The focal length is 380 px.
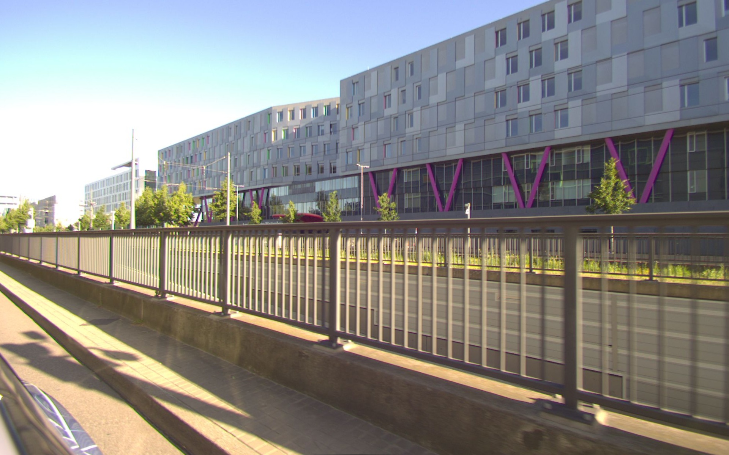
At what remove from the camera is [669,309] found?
25.1ft

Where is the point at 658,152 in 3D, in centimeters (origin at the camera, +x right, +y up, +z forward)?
(2874, 682, 3628)

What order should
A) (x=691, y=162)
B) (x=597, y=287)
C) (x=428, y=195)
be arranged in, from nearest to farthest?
(x=597, y=287) < (x=691, y=162) < (x=428, y=195)

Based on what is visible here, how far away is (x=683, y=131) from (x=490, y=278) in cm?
3919

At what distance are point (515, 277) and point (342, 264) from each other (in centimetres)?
618

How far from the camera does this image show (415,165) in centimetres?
5455

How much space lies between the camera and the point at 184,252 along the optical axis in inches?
195

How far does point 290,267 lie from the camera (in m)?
15.6

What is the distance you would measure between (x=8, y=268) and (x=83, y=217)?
73.0m

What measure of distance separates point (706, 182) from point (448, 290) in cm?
4299

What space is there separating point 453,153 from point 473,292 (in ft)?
140

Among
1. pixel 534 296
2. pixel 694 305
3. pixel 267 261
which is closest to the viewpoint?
pixel 694 305

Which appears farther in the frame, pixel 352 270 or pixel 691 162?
pixel 691 162

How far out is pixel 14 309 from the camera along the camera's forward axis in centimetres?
752

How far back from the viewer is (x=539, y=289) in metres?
9.35

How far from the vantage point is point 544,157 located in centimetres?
4317

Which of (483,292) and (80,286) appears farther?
(483,292)

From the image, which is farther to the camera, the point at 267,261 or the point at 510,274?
the point at 267,261

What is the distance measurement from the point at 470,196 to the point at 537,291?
42.5m

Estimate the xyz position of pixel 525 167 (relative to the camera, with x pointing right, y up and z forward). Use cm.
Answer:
(2009, 688, 4561)

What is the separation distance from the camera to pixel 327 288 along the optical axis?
14.4 m

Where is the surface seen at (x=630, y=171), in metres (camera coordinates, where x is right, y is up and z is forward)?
(27.87, 5.41, 38.92)

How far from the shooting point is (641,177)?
3846cm
